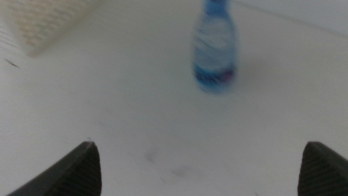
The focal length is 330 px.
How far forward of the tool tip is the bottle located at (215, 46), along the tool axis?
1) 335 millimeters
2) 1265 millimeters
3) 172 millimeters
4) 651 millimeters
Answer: 1
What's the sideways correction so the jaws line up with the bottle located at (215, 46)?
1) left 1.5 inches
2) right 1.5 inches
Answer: 2
